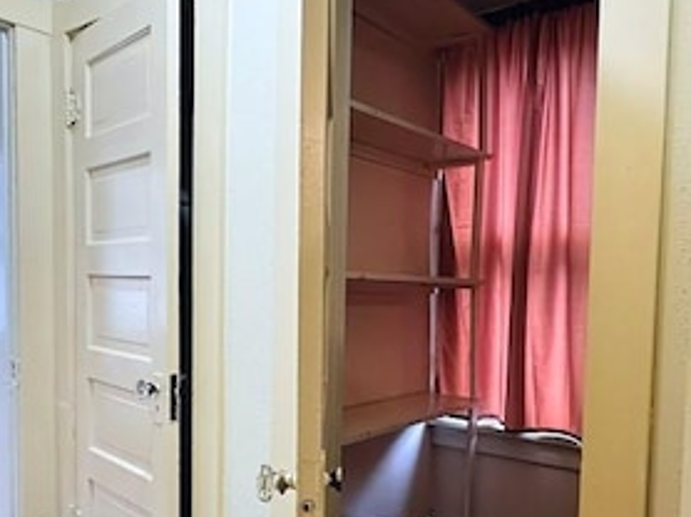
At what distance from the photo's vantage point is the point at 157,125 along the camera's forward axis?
2100mm

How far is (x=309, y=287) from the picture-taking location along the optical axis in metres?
1.07

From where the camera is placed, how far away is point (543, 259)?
8.44 feet

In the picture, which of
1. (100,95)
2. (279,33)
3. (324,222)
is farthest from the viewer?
(100,95)

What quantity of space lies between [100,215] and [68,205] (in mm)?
206

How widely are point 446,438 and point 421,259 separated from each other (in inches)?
33.5

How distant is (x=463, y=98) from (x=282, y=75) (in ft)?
3.75

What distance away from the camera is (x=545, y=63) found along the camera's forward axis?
2596 mm

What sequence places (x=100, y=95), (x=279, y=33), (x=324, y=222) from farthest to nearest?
(x=100, y=95), (x=279, y=33), (x=324, y=222)

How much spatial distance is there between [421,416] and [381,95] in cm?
121

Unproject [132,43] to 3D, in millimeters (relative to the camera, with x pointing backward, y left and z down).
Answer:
(-2281, 647, -664)

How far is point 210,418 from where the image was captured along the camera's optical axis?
1.99 m

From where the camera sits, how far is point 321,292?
3.45 ft

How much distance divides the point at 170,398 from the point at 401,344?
3.09 feet

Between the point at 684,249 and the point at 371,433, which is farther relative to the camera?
the point at 371,433

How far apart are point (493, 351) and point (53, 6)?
2094 millimetres

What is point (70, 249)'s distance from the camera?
8.39ft

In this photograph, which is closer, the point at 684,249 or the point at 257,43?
the point at 684,249

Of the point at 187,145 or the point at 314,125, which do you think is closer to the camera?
the point at 314,125

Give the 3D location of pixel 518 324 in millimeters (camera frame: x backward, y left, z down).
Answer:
(-2630, -734, 283)

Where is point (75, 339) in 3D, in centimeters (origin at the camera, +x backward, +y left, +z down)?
(-252, 95, 31)

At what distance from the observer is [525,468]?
2.64 m

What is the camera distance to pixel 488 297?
2.70 m
